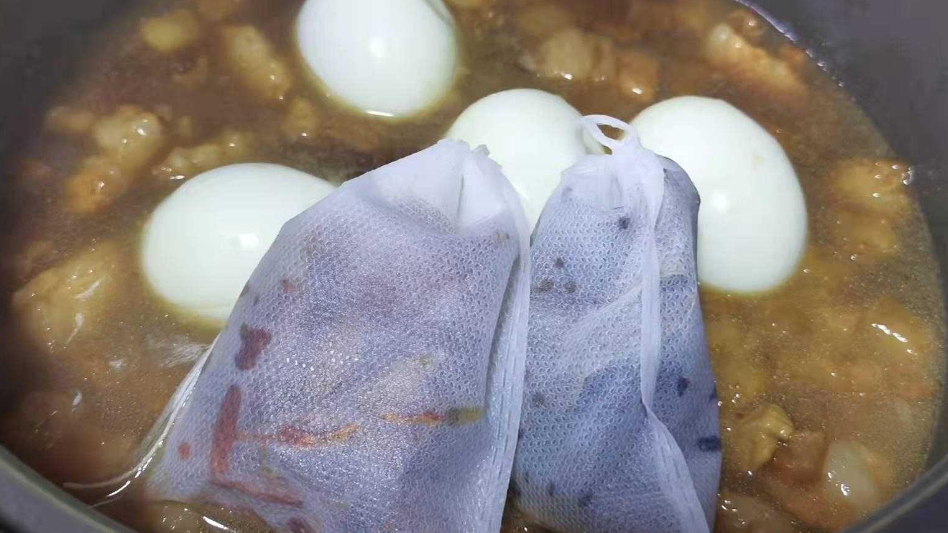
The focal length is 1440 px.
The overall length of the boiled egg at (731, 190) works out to 2.0 in.
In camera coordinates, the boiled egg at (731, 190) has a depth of 13.6 in.
